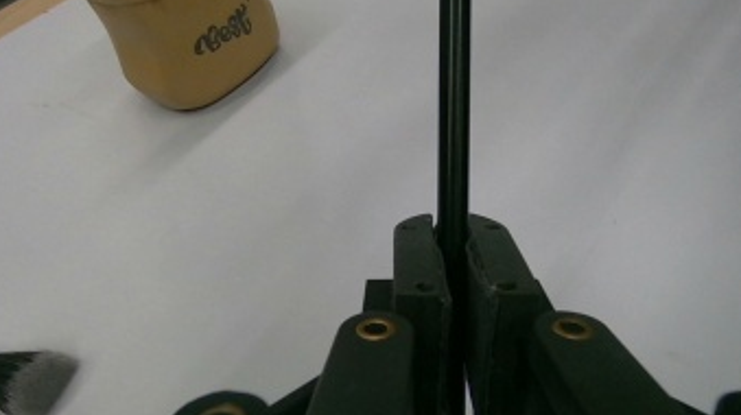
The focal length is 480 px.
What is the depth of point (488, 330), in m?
0.08
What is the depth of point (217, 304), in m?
0.18
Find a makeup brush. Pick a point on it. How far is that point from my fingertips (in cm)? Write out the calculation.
Where the fingertips would meet: at (439, 257), depth ≈ 11.4 cm
Makeup brush: at (20, 381), depth ≈ 16.1 cm
Ahead = object depth − fingertip depth = 16.1 − 11.4 = 4.7 cm
Right of the fingertips ≈ -13.9 cm
Down from the fingertips ≈ 4.5 cm
Distance = √(ahead² + right² + down²) = √(4.7² + (-13.9)² + 4.5²) = 15.3 cm
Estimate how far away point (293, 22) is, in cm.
28.5
